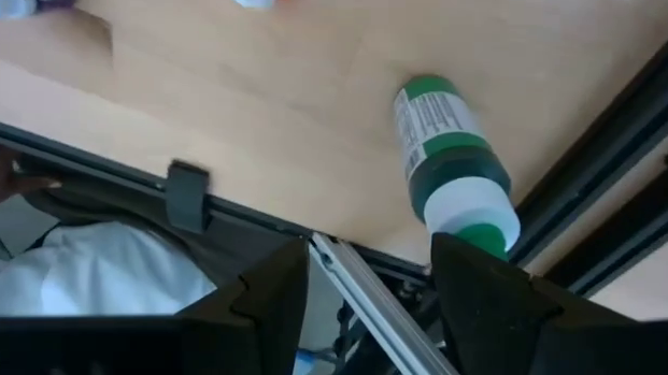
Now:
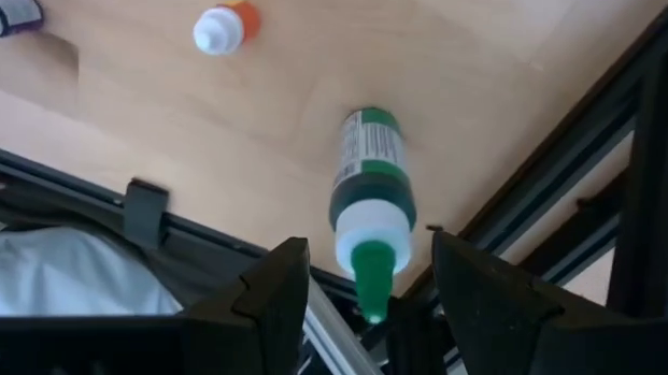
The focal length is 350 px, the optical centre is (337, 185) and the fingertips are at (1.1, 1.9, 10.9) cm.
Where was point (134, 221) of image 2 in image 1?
[177, 206]
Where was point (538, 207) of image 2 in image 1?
[617, 168]
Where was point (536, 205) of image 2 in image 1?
[614, 166]
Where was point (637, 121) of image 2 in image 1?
out of view
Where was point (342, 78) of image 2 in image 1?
[388, 37]
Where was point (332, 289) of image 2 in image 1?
[384, 270]
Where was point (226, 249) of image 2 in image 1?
[270, 231]
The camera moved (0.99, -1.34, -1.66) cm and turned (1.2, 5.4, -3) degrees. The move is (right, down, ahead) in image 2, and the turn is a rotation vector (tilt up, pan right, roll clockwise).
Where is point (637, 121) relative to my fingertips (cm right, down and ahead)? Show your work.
Same point in image 1: out of view, so can't triangulate
Depth ≈ 18.0 cm
Right of the camera ≈ 15.6 cm
Down from the camera ≈ -3.3 cm
From the fingertips = (right, down, depth) − fingertips = (15.6, -3.3, 18.0) − (1.1, 1.9, 10.9) = (14.5, -5.2, 7.1) cm
Would the fingertips close on that exact spot? no
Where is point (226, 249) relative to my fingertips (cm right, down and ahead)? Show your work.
Same point in image 1: (270, 231)
Lens distortion: small
Corrected for the turn = (270, 231) rotated by (-1.2, -5.4, 3) degrees = (232, 235)
Shift in y = 235 − 249 = -14 px
Pixels from centre = 235 − 185 = 50 px
Depth = (focal length × move down − pixels from centre × move ahead) / shift = (350 × (-1.34) − 50 × (-1.66)) / (-14) = (-469 − (-83)) / (-14) = -386 / (-14) = 27.6 cm
Right of the camera = (x − centre x) × depth / focal length = (226 − 337) × 27.6 / 350 = -8.8 cm
Down from the camera = (y − centre y) × depth / focal length = (249 − 185) × 27.6 / 350 = 5.0 cm
From the fingertips = (right, down, depth) − fingertips = (-8.8, 5.0, 27.6) − (1.1, 1.9, 10.9) = (-9.9, 3.1, 16.7) cm
Would the fingertips close on that exact spot? no
